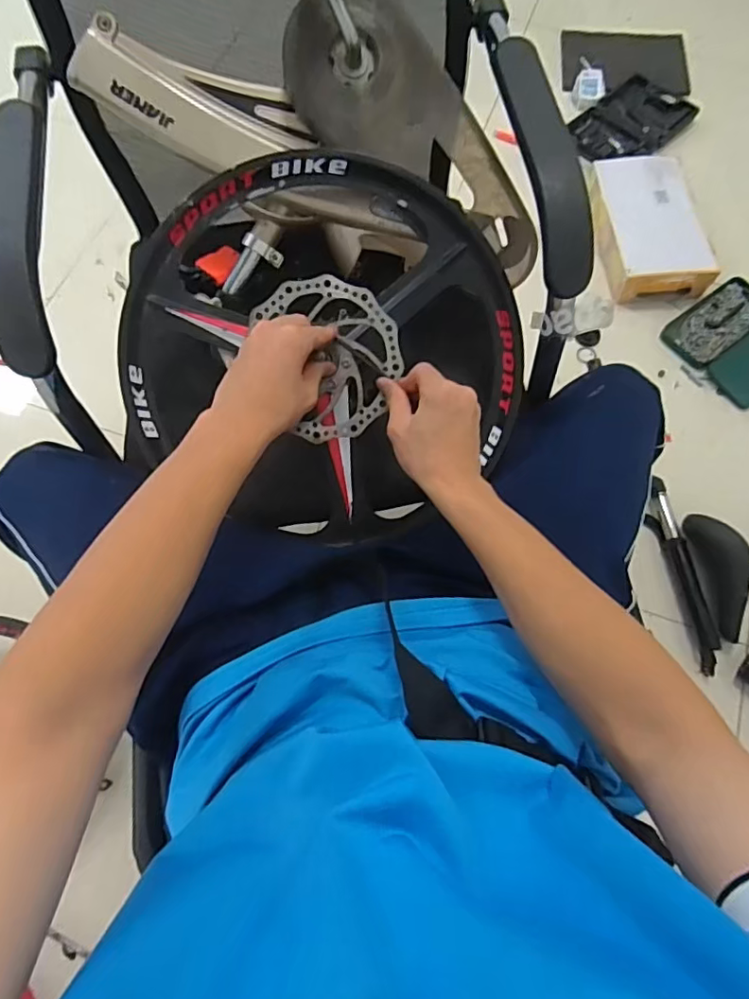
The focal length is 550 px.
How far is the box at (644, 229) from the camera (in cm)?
123.9
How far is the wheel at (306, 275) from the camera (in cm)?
55.5
